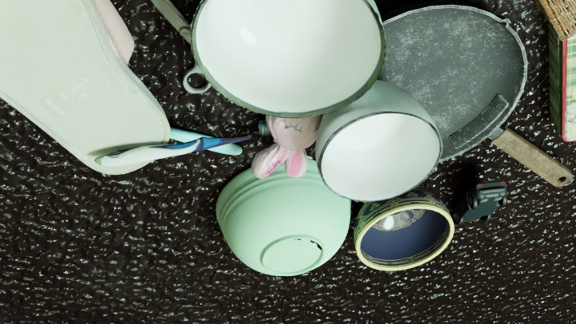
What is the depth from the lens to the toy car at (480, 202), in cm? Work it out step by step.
Opposite edges: (455, 208), (506, 199)
Real size across the line of sight ≈ 6.0 cm
Size in the image = √((506 − 455)² + (208 − 199)²) = 52 px
Focal length ≈ 730 px
Depth = focal length × real size / size in the image = 730 × 6.0 / 52 = 84.2 cm
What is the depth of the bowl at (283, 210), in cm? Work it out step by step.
Opposite edges: (216, 216), (350, 216)
Real size across the line of sight ≈ 14.5 cm
Size in the image = 350 − 216 = 134 px
Depth = focal length × real size / size in the image = 730 × 14.5 / 134 = 79.0 cm
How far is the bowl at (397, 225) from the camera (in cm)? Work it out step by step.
Opposite edges: (353, 230), (454, 230)
Real size across the line of sight ≈ 11.5 cm
Size in the image = 454 − 353 = 101 px
Depth = focal length × real size / size in the image = 730 × 11.5 / 101 = 83.1 cm
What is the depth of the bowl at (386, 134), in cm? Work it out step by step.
Opposite edges: (323, 181), (427, 111)
Real size across the line of sight ≈ 11.6 cm
Size in the image = √((427 − 323)² + (181 − 111)²) = 125 px
Depth = focal length × real size / size in the image = 730 × 11.6 / 125 = 67.7 cm
